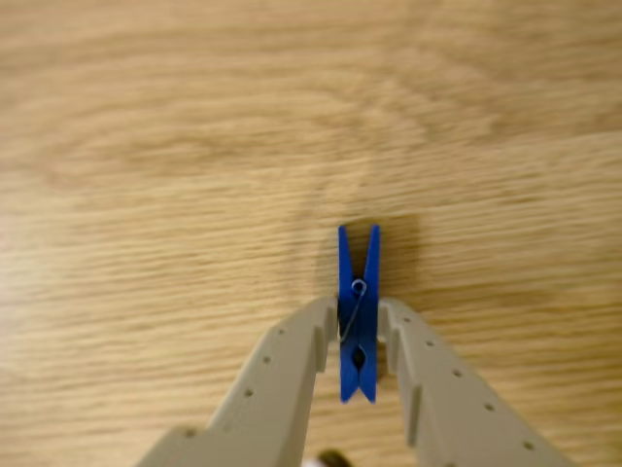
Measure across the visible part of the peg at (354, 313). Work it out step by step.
True span ≈ 1.1 cm
Edge pixels: (338, 313), (377, 314)
Apparent span = sqrt((377 - 338)^2 + (314 - 313)^2) = 39 px
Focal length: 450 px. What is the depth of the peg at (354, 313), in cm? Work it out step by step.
Depth = focal length * true span / apparent span = 450 * 1.1 / 39 = 12.7 cm
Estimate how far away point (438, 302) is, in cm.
12.8
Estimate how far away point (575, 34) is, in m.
0.114
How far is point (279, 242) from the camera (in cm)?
13.3
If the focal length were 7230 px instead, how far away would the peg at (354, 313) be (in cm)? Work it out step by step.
Depth = focal length * true span / apparent span = 7230 * 1.1 / 39 = 203.9 cm
